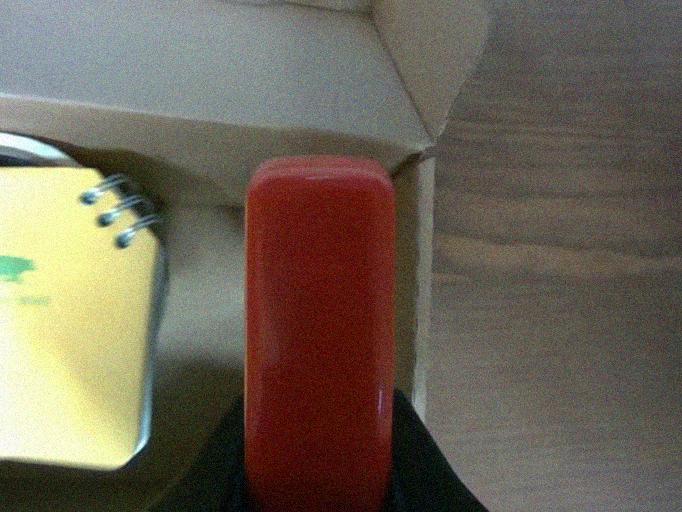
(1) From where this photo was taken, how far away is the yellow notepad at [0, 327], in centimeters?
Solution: The yellow notepad at [0, 327] sits about 11.4 centimetres away.
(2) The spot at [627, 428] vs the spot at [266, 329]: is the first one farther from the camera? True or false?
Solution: True.
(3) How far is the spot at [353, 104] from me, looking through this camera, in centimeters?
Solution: 15.0 centimetres.
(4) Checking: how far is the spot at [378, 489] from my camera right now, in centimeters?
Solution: Its depth is about 6.5 centimetres.
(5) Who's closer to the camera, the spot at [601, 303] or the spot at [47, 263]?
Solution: The spot at [47, 263] sits closer.
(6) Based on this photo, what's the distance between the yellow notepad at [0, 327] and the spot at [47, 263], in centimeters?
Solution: Close to 2.0 centimetres.
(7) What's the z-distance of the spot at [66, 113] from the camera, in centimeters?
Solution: The depth is 12.6 centimetres.
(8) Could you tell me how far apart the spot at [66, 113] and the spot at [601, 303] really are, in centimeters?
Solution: Roughly 27.2 centimetres in a straight line.
